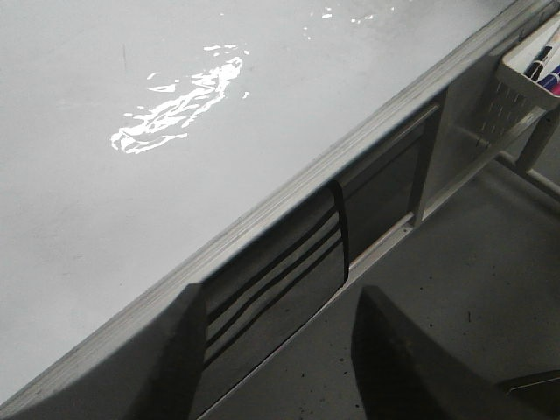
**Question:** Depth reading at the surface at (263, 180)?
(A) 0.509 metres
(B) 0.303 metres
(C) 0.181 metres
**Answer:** B

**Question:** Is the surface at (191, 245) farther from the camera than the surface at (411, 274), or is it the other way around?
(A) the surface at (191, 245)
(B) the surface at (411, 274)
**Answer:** B

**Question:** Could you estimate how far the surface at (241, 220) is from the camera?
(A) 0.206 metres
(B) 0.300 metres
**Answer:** B

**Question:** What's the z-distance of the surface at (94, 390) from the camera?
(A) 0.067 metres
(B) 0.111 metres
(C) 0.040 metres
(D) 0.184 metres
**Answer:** A

